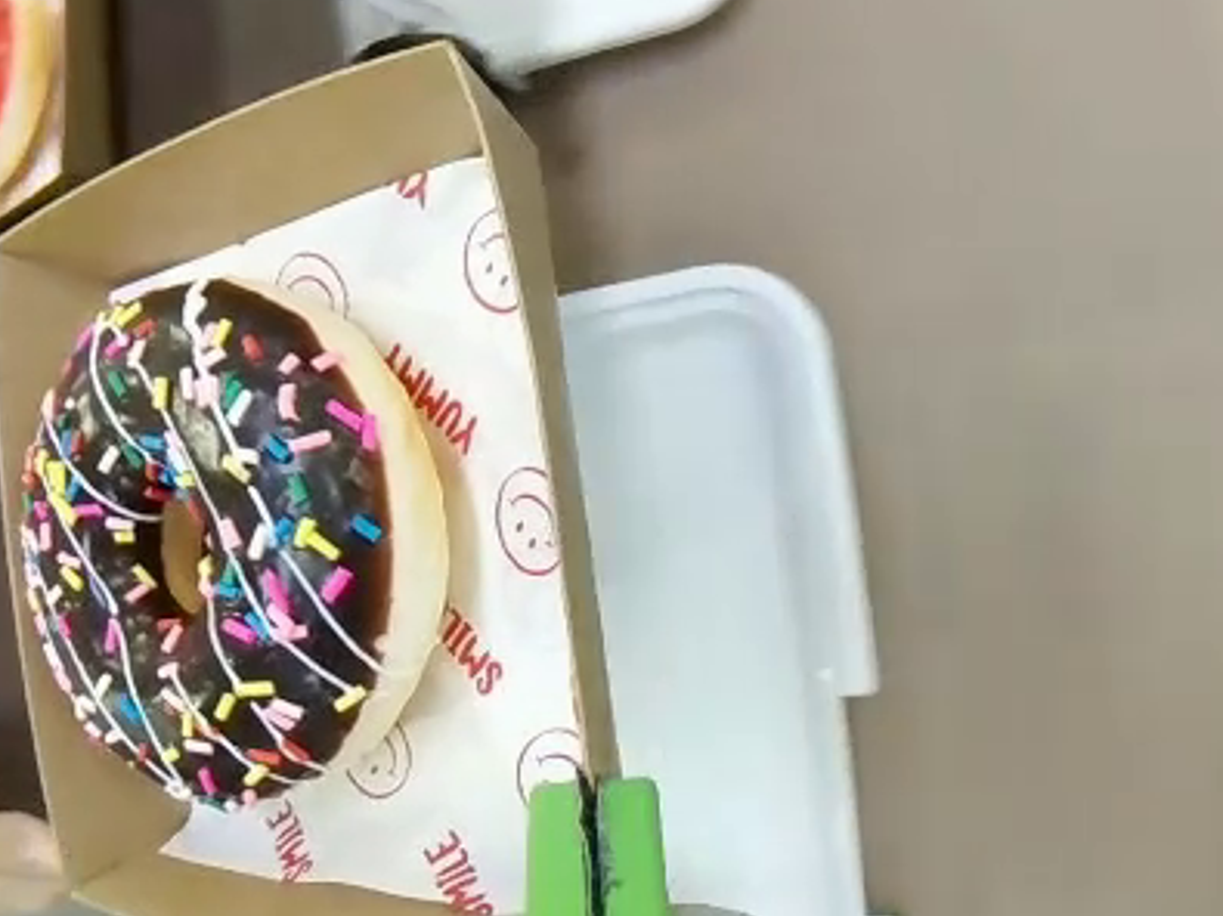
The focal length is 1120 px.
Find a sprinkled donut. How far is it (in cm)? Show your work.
Pixel: (233, 524)
Endpoints: (160, 292), (305, 781)
Size in the image = sqrt((305 - 160)**2 + (781 - 292)**2) = 510 px
Physical size ~ 8.5 cm
Depth = focal length * physical size / size in the image = 1120 * 8.5 / 510 = 18.7 cm
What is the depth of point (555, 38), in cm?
46.2
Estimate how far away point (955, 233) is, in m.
0.431
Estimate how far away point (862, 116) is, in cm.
44.1
